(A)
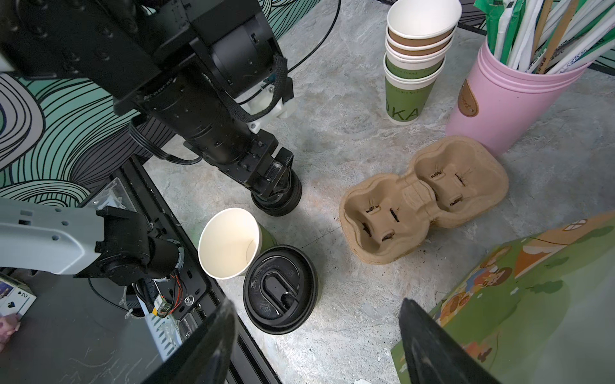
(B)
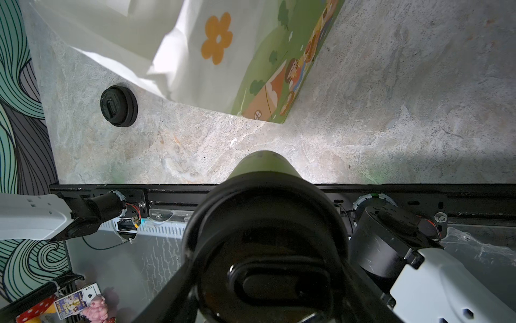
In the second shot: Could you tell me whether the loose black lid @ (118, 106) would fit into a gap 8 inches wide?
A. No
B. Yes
B
